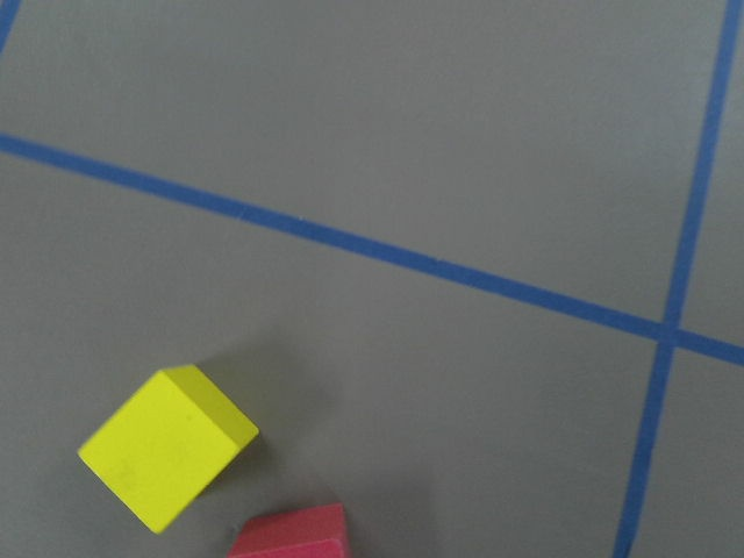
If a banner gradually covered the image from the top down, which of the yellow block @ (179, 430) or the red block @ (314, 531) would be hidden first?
the yellow block
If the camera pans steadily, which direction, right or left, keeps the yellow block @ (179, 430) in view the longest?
left
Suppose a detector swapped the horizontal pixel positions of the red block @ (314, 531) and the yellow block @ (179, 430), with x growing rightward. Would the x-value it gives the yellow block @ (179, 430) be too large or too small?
too large
